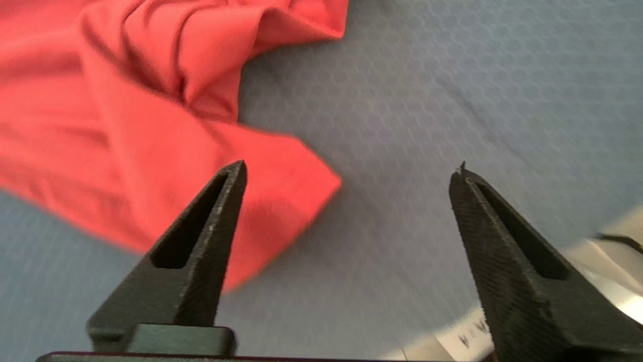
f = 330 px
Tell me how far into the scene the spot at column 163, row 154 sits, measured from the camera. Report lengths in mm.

about 157 millimetres

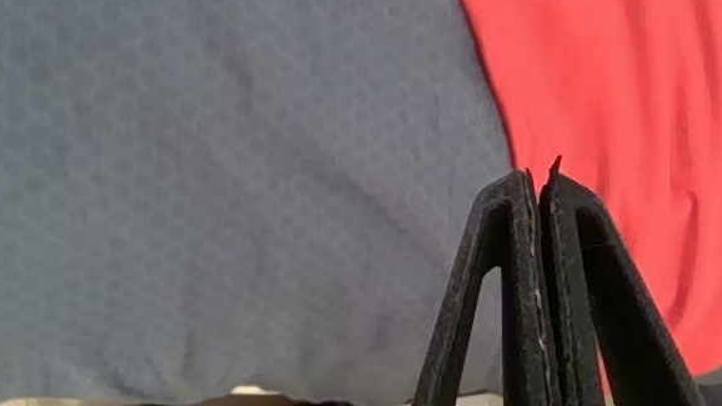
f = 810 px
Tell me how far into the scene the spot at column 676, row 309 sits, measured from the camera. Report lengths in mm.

about 388 millimetres

